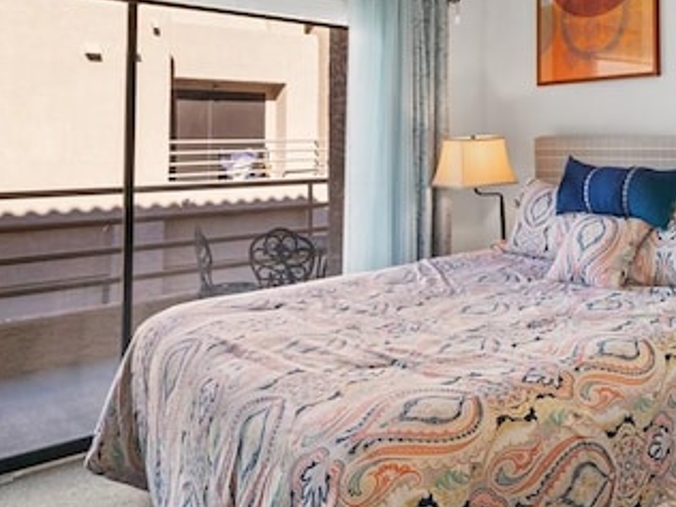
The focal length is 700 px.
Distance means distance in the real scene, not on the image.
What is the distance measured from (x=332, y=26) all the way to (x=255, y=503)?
289 cm

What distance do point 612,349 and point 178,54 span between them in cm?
310

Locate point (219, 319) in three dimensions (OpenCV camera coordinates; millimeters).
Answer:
(-367, 214, 2377)

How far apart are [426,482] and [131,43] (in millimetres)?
2651

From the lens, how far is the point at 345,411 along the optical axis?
4.98ft

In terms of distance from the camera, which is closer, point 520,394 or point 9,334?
point 520,394

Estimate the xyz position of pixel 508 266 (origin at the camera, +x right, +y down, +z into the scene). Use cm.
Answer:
(77, 6, 308)

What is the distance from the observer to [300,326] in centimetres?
227

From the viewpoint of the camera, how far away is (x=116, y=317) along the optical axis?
4.45m

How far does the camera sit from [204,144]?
4245mm

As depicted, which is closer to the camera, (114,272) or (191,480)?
(191,480)

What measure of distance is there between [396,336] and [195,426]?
0.60 metres

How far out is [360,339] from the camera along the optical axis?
2.10 meters

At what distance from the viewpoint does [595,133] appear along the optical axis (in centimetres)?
355

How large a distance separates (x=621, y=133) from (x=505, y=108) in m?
0.91

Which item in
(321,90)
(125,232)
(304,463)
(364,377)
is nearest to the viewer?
(304,463)

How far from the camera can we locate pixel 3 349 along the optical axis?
4.18 metres

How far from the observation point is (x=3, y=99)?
4.06 metres

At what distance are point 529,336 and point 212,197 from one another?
284 centimetres

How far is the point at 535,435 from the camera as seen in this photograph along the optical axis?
4.99 feet

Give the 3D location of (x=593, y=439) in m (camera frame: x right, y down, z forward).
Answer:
(0.61, 0.45, 1.60)

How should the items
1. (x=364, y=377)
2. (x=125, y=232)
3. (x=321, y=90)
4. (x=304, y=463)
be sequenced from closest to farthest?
(x=304, y=463)
(x=364, y=377)
(x=125, y=232)
(x=321, y=90)

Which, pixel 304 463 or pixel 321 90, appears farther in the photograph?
pixel 321 90
